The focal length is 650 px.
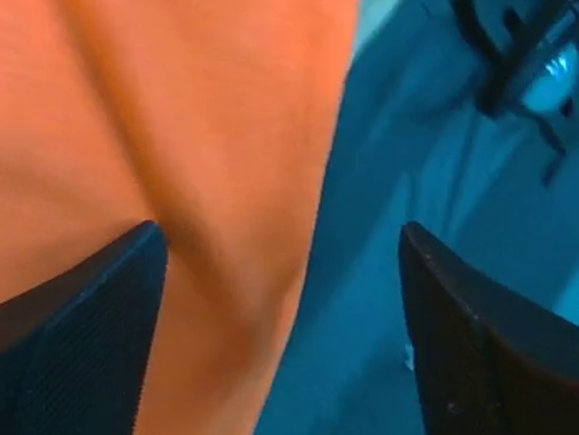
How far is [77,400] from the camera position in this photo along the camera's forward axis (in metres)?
0.098

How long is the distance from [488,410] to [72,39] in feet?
0.352

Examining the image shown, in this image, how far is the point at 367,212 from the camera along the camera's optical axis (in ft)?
0.612

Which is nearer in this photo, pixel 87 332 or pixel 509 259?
pixel 87 332

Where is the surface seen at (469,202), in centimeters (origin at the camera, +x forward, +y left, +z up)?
(20.5, -5.7, 0.5)

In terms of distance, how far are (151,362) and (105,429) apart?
0.150 ft

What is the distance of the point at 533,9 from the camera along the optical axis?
0.637 ft

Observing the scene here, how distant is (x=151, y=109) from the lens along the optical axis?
5.66 inches

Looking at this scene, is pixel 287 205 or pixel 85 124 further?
pixel 287 205

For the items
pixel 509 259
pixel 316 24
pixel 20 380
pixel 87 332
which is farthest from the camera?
pixel 509 259

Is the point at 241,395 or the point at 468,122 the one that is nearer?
the point at 241,395

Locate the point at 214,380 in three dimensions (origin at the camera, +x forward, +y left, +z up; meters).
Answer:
(0.165, 0.018, -0.040)

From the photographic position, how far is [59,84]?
13.4 cm

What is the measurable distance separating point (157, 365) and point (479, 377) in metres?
0.094

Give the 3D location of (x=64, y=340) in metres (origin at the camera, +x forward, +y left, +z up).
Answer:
(0.093, 0.031, -0.017)

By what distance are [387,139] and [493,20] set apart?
0.159 feet

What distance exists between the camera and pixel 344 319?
19.0 centimetres

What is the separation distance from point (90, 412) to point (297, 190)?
8.1 centimetres

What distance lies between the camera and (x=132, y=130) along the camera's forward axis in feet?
0.475

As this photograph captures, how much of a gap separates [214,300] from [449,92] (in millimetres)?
93

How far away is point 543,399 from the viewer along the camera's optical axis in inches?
2.44

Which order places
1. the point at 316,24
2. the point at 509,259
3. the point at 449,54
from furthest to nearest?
the point at 509,259 → the point at 449,54 → the point at 316,24

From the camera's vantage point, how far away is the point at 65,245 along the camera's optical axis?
0.144 meters
